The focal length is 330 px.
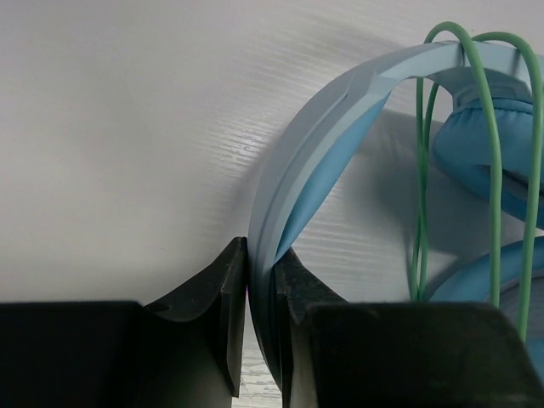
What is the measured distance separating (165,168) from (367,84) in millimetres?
108

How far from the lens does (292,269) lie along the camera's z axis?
104mm

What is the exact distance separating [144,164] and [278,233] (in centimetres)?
9.2

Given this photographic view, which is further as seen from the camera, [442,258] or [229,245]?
[442,258]

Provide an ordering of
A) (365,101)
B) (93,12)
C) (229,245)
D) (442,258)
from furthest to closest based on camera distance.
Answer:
(442,258)
(93,12)
(229,245)
(365,101)

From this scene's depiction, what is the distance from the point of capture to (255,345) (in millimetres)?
177

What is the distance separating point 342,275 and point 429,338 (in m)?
0.164

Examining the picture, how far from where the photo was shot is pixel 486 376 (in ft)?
0.097

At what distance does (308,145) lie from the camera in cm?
11.3

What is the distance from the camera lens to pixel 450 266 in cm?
21.0

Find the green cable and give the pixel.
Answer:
[496, 170]

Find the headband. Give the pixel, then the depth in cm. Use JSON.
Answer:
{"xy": [340, 127], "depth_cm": 11.0}

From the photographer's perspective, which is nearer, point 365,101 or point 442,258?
point 365,101

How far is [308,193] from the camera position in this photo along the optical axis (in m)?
0.115

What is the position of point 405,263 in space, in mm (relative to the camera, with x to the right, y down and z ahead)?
(80, 34, 202)

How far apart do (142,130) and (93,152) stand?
0.085 feet

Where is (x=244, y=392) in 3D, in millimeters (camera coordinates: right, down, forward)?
(-16, 97, 175)

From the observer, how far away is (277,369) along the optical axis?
0.388 ft

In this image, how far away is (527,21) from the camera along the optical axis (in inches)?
9.27
